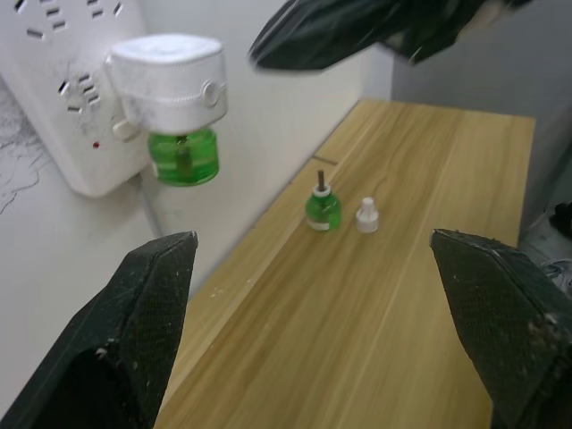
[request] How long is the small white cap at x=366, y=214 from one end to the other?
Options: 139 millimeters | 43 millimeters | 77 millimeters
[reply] 43 millimeters
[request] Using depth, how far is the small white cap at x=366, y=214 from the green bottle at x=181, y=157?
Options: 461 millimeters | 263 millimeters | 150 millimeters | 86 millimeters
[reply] 263 millimeters
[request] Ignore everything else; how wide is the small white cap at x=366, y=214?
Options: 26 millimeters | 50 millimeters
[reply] 26 millimeters
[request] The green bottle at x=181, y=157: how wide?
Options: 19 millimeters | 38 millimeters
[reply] 38 millimeters
